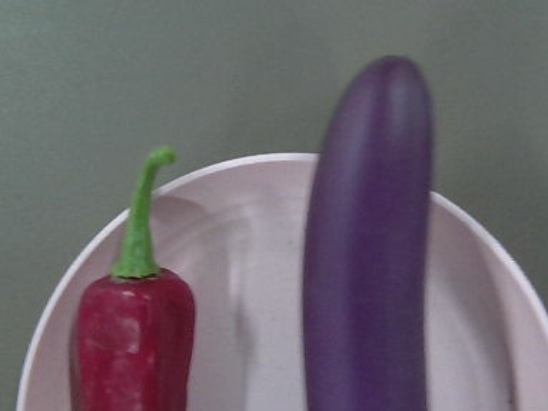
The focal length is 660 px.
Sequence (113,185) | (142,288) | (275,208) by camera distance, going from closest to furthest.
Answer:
(142,288) < (275,208) < (113,185)

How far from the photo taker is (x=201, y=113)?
280 millimetres

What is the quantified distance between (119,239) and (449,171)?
0.428ft

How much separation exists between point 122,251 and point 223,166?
4.8 centimetres

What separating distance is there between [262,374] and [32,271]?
0.110 meters

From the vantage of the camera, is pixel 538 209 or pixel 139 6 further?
pixel 139 6

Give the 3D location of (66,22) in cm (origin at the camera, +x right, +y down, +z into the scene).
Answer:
(-9.1, -8.0, 29.5)

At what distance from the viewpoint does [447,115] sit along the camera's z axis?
261 mm

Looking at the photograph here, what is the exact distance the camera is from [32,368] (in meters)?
0.257

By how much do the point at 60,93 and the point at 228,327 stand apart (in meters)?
0.126

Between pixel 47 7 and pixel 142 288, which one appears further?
pixel 47 7

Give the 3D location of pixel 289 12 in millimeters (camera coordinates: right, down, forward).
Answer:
(7, -80, 275)

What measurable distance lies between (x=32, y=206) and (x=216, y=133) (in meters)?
0.088

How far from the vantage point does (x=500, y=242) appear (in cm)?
25.3

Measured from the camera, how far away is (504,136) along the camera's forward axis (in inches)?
10.07

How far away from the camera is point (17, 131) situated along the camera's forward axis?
29.6cm

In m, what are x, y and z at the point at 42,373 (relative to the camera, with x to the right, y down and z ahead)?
(-0.089, 0.065, 0.259)

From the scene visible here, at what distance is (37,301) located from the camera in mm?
289

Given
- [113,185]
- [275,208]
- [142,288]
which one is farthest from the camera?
[113,185]

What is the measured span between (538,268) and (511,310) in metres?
0.028

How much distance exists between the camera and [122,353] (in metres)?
0.235

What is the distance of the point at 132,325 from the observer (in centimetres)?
23.4

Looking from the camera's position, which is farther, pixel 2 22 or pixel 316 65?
pixel 2 22
